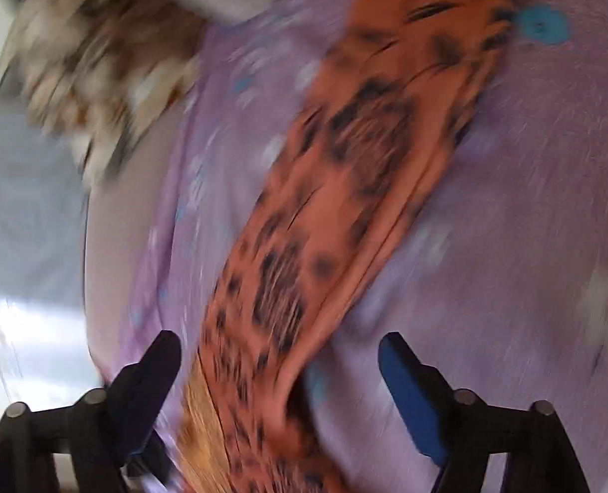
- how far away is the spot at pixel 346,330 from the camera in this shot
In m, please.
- 0.166 meters
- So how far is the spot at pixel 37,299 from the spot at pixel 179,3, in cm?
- 73.6 centimeters
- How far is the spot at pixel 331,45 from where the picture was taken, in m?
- 0.183 meters
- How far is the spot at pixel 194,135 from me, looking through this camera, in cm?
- 42.7 centimeters
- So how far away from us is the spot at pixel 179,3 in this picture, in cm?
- 35.7 centimeters
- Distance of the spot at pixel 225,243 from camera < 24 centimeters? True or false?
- False
